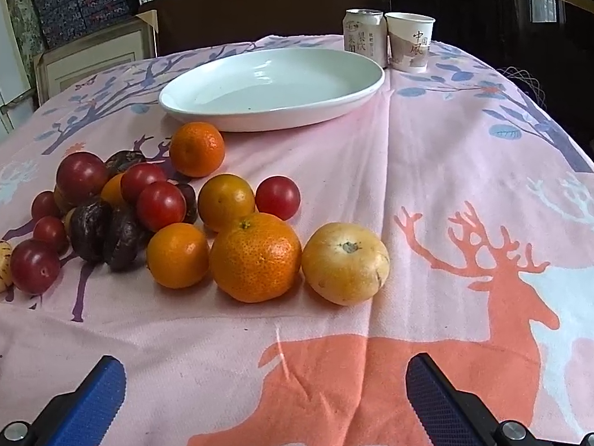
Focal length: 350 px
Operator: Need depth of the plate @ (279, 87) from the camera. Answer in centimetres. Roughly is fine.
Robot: About 40 cm
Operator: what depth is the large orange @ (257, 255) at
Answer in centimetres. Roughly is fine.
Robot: About 16 cm
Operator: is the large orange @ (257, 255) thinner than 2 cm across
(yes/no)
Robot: No
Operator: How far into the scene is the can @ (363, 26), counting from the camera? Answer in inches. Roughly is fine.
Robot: About 15 in
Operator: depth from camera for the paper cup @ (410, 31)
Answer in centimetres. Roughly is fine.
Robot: About 36 cm
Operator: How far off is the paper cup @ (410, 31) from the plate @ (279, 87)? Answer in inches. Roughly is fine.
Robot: About 8 in
